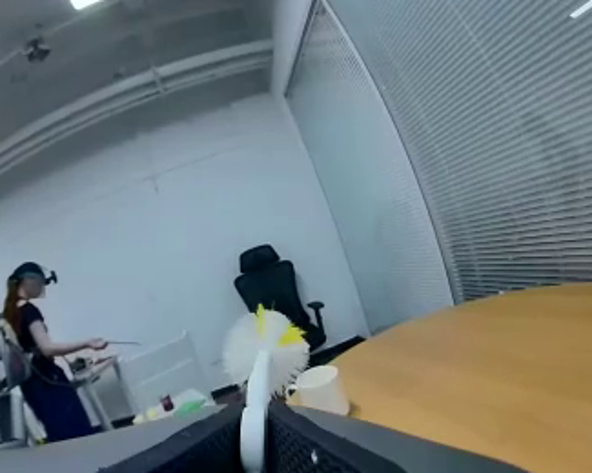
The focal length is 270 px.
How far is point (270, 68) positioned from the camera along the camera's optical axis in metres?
2.410

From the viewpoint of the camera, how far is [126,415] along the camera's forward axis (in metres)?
1.886

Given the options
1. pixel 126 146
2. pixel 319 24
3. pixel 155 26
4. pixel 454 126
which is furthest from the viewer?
pixel 126 146

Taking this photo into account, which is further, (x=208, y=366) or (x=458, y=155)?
(x=208, y=366)

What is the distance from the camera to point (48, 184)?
81.77 inches

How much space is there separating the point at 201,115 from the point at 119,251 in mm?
1502

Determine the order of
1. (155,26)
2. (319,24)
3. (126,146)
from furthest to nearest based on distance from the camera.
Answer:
(126,146) > (155,26) > (319,24)

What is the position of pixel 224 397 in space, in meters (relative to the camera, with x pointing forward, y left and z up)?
(2.127, 0.604, -1.425)

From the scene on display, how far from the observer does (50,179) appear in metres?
2.088

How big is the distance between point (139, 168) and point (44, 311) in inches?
65.14

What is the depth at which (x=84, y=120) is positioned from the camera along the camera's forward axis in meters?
1.871

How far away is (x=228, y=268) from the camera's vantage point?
2.318 meters

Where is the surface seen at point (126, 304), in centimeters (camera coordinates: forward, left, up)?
(208.7, 148.1, -58.0)

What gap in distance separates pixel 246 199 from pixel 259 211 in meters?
0.162

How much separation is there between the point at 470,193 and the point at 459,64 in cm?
46.5

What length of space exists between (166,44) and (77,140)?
128.6 cm

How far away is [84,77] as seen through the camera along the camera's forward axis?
80.30 inches

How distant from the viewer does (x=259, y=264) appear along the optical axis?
2262mm

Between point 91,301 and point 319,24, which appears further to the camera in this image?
point 91,301

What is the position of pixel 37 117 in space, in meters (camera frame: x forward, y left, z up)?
(1.928, 2.444, 1.268)

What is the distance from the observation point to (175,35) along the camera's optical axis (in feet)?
7.368

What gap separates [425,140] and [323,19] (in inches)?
37.50

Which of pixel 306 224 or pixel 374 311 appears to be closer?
pixel 374 311
